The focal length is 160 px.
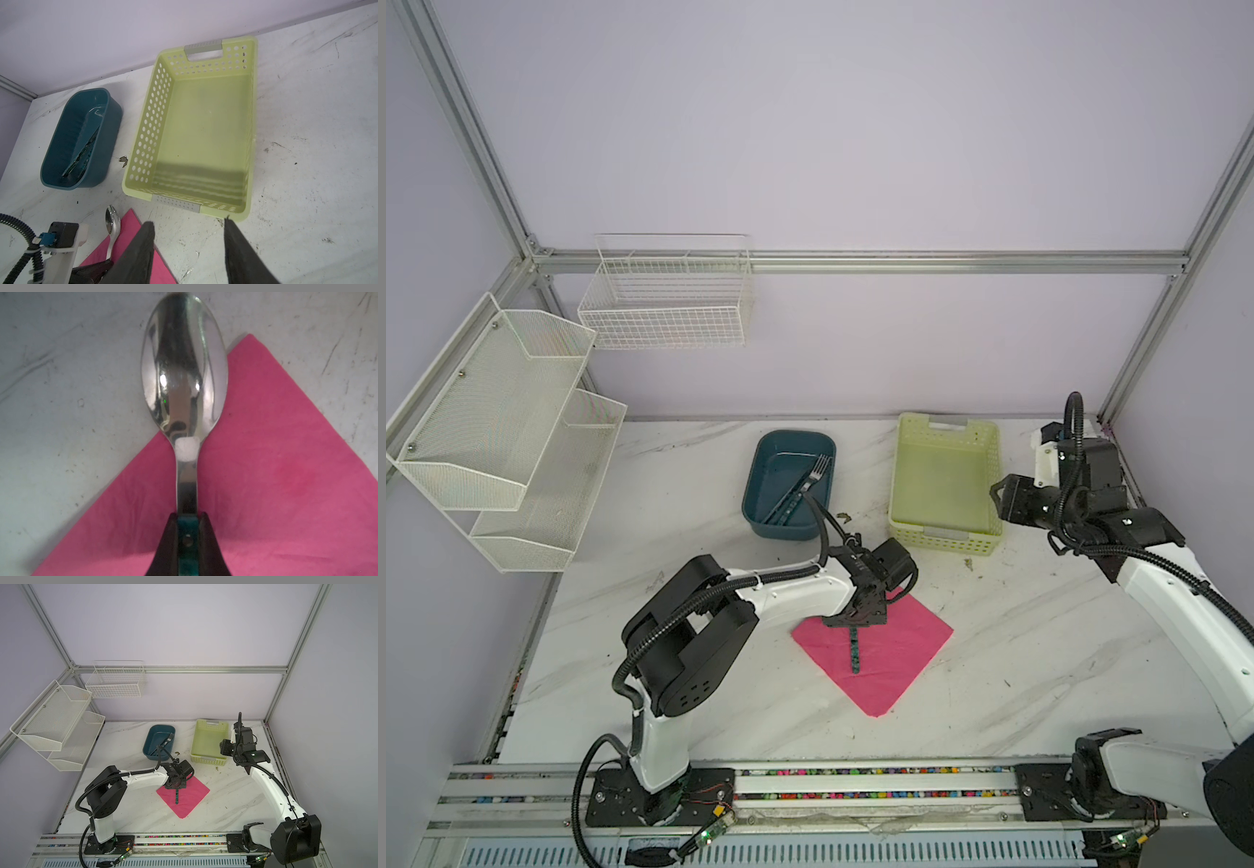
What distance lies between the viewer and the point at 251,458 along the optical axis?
93 millimetres

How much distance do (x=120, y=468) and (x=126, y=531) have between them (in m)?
0.035

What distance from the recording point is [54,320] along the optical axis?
3.37 inches

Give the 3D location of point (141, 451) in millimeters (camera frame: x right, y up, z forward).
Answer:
(-28, -9, 94)

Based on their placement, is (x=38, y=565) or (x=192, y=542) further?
(x=38, y=565)

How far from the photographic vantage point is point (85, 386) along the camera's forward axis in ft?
0.297

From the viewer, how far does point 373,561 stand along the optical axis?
10.3 cm

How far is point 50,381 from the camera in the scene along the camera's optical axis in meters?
0.090

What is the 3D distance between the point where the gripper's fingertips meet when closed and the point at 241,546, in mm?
38

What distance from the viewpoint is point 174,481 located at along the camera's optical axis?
9.4 cm

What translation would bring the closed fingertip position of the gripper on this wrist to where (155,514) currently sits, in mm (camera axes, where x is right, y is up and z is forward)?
(-19, 5, 1)

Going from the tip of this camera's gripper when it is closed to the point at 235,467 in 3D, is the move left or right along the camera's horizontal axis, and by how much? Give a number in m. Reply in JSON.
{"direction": "right", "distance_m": 0.027}

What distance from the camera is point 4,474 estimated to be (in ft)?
0.319

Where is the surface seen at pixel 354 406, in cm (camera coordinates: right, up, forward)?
(9.7, 1.5, 9.3)

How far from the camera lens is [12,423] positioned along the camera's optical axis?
9.3 cm

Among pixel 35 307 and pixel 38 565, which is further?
pixel 38 565

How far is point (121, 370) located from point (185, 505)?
79 mm

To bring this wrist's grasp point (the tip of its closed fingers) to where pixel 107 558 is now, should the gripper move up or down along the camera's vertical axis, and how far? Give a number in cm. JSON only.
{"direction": "down", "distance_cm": 2.1}

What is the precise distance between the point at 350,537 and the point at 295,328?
123mm

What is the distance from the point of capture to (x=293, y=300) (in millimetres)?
85

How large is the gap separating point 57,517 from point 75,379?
0.265 ft

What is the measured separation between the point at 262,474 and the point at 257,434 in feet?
0.076

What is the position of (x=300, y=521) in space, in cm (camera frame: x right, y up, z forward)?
(6.9, -5.1, 9.9)
